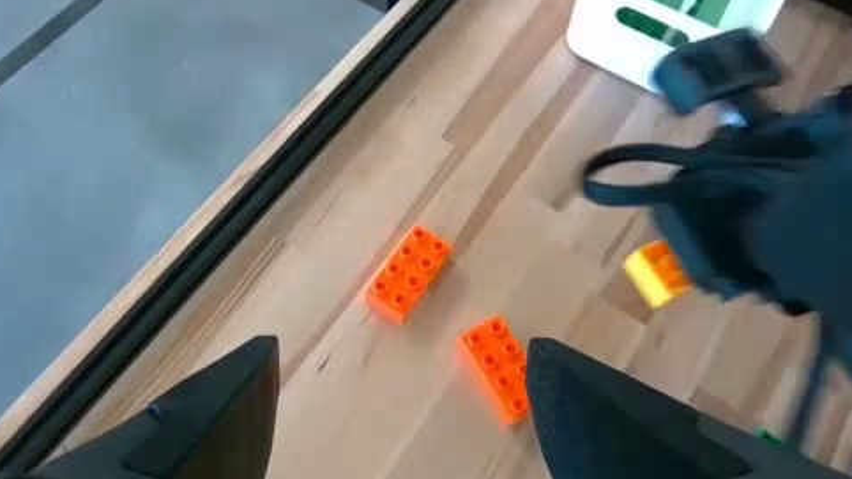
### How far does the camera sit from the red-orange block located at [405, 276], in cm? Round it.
~40cm

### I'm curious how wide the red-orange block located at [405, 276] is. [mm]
~34mm

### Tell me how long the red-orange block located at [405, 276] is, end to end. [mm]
~67mm

